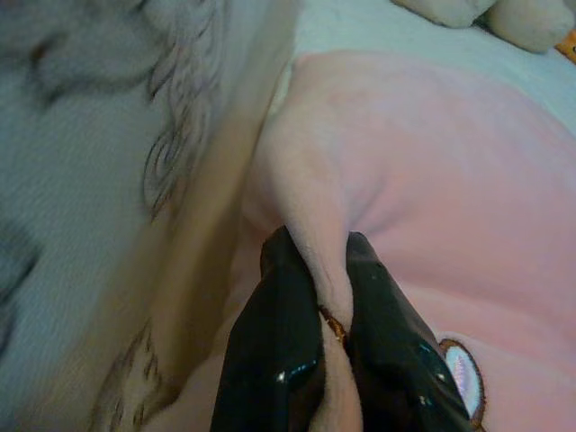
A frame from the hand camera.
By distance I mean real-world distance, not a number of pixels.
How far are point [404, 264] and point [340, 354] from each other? The 3D distance between point [404, 264] and point [340, 354] comes to 6.1 cm.
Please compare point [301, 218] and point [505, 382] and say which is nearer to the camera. When point [301, 218] and point [505, 382] are compared by distance to the camera, the closer is point [301, 218].
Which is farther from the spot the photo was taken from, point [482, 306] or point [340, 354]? From the camera's viewpoint, the farther of point [482, 306] and point [340, 354] is point [482, 306].
